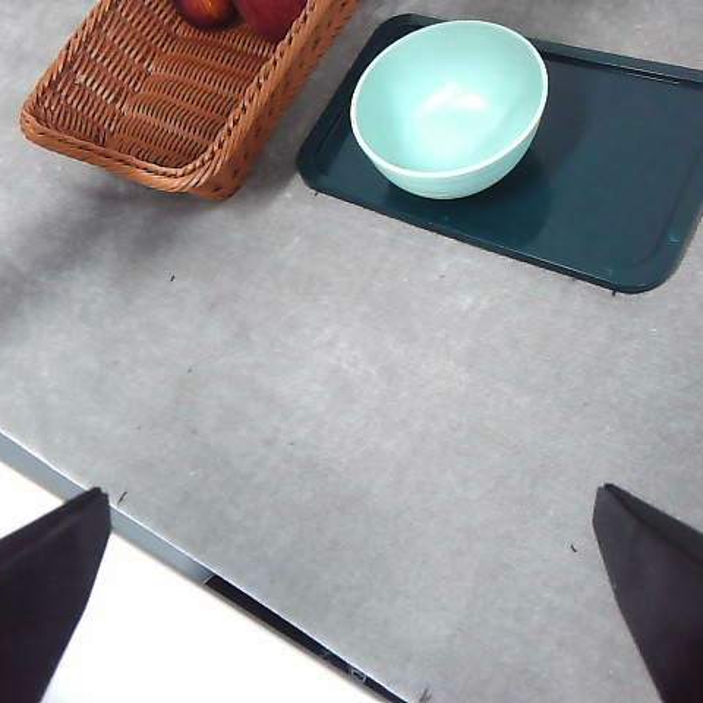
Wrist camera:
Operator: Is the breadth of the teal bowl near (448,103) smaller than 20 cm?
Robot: yep
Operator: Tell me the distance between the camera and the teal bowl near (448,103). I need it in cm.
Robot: 45.8 cm from the camera.
